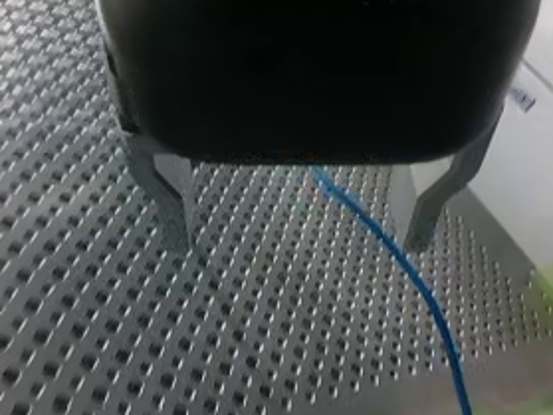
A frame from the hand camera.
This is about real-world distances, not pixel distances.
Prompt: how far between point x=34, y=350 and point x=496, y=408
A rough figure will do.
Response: Just about 13 in.

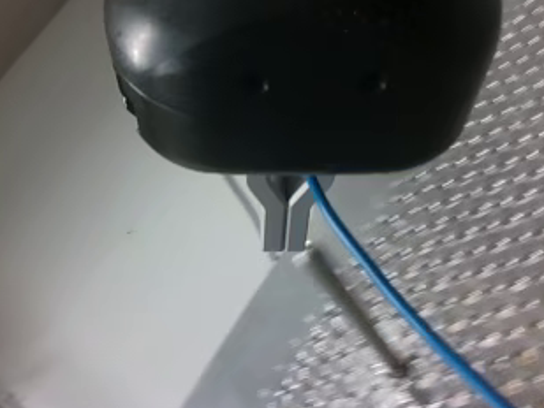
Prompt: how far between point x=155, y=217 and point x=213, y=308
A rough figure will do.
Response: Just about 14 in.

